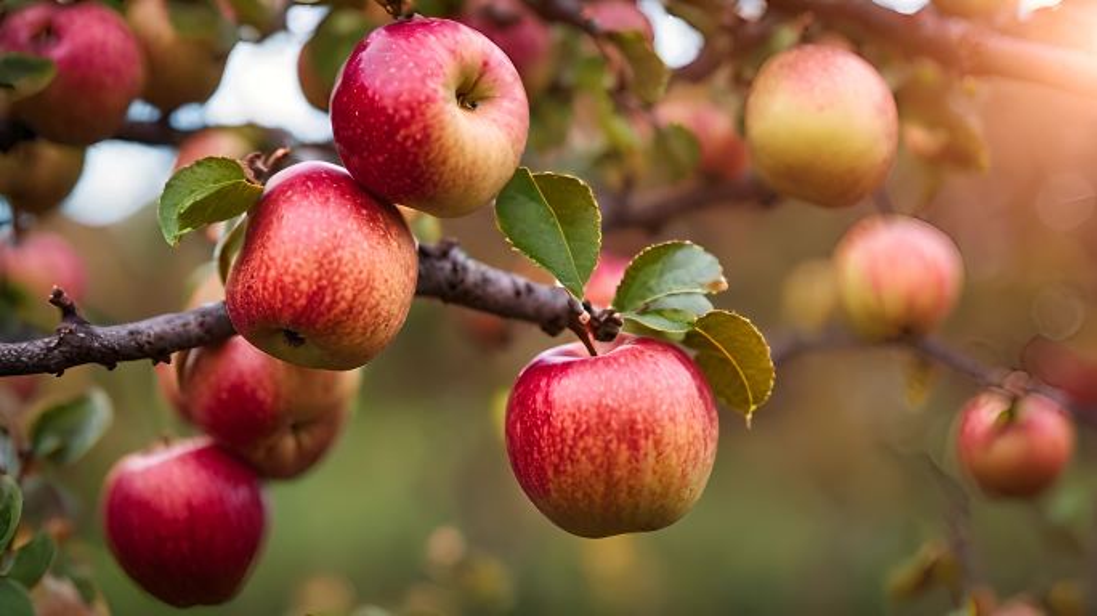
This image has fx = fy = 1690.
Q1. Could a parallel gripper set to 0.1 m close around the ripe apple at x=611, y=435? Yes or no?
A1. yes

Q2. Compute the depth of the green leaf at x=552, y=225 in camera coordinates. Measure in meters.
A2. 0.596 m

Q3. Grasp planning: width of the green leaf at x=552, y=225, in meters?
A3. 0.033 m

